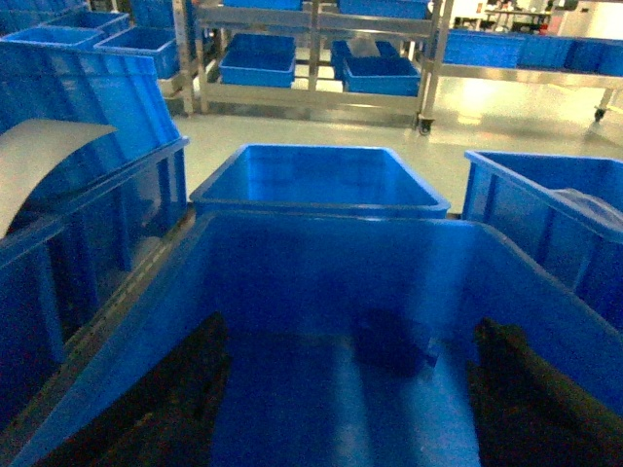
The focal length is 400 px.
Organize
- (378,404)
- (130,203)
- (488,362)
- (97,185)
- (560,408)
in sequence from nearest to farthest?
(560,408) → (488,362) → (378,404) → (97,185) → (130,203)

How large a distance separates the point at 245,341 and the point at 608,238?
440 millimetres

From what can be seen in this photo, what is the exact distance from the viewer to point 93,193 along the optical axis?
0.48 metres

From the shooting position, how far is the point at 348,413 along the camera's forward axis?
1.277ft

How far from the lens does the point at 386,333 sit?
43.4 cm

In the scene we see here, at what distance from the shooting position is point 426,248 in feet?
1.48

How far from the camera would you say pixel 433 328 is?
19.11 inches

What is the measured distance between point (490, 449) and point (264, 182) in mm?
824

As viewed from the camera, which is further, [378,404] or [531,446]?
[378,404]

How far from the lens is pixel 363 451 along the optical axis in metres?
0.35

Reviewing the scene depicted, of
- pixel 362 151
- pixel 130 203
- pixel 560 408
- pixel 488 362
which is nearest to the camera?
pixel 560 408

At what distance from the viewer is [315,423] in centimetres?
37.7

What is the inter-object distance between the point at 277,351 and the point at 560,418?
0.41 m

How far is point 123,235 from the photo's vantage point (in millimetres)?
568

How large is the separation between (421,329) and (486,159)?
0.47 m

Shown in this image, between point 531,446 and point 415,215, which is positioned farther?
point 415,215

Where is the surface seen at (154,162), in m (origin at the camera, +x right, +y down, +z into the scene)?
(-0.277, -0.135, 0.656)

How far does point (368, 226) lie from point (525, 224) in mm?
345

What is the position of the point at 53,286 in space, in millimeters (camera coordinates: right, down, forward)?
(-269, 43, 395)

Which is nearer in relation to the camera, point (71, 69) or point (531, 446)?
point (531, 446)

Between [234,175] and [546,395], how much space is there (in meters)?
0.67

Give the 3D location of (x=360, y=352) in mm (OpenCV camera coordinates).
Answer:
(47, 127, 457)

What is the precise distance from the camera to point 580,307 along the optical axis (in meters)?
0.29
